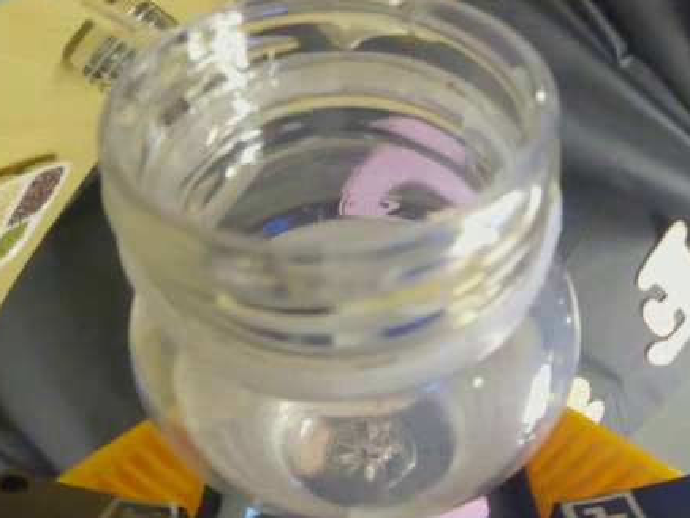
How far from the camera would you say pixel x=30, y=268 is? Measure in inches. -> approx. 28.6 inches
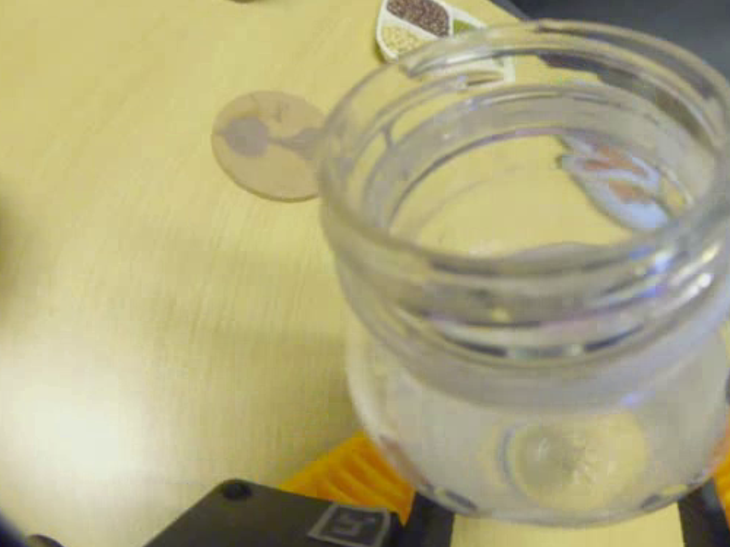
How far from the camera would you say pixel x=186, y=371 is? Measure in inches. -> approx. 8.2 inches
